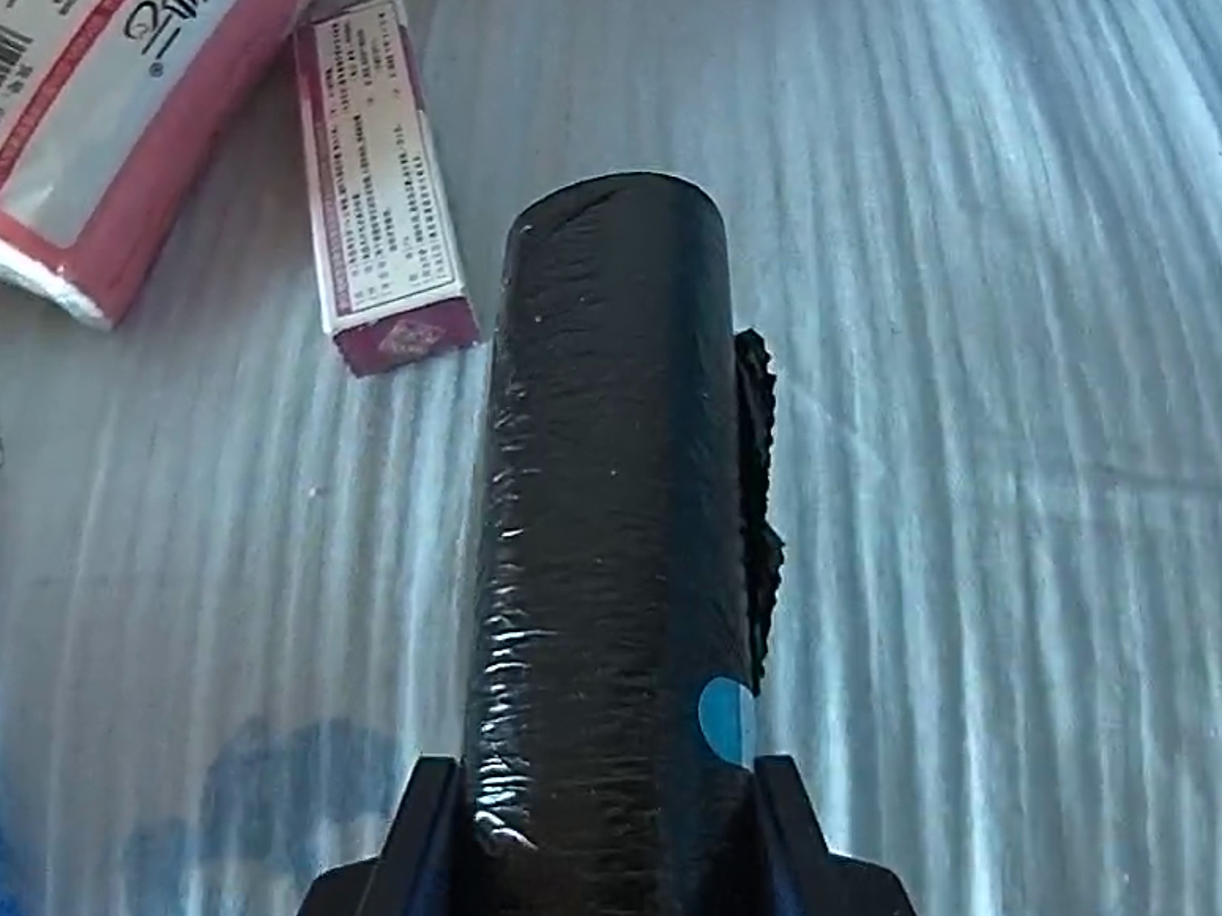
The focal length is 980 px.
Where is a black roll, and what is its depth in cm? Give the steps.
Location: (607, 651)
Edge pixels: (460, 759), (749, 760)
Apparent span = √((749 − 460)² + (760 − 759)²) = 289 px
Physical span ≈ 3.3 cm
Distance from the camera = focal length × physical span ÷ apparent span = 980 × 3.3 ÷ 289 = 11.2 cm
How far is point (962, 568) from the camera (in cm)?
17.0
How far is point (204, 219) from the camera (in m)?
0.214
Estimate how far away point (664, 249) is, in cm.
14.2
